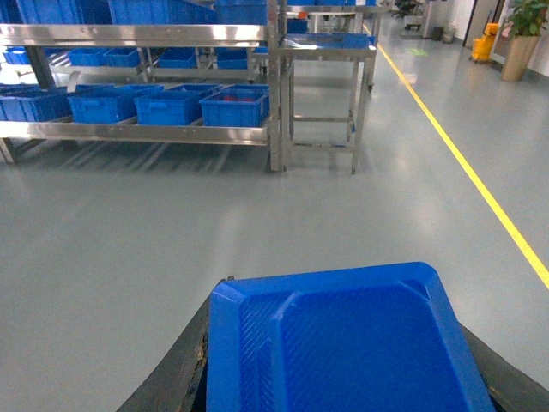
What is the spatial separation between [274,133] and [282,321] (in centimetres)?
219.4

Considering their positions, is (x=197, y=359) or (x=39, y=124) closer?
(x=197, y=359)

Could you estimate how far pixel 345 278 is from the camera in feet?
0.225

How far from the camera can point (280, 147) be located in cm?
226.7

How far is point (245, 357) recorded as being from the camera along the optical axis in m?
0.062

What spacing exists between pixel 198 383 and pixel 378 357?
0.033 metres

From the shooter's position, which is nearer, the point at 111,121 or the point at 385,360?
the point at 385,360

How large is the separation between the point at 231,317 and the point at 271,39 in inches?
80.63

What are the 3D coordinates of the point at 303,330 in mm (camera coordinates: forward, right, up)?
(63, 4, -21)

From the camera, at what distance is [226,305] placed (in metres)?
0.069

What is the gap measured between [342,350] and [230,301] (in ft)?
0.077

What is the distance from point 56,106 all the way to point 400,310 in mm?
2732

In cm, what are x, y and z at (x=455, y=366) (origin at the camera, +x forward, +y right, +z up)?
(6.2, 3.1, -2.7)

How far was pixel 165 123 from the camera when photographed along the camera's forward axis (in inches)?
84.23

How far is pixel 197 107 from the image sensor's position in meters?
2.276

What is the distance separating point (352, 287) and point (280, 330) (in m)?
0.016

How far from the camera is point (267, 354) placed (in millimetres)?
61

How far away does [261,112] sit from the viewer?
2117 mm

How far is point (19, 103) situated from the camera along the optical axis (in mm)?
2097

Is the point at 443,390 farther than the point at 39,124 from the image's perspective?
No

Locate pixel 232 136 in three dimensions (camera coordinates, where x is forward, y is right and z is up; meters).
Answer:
(2.080, -0.303, 0.469)
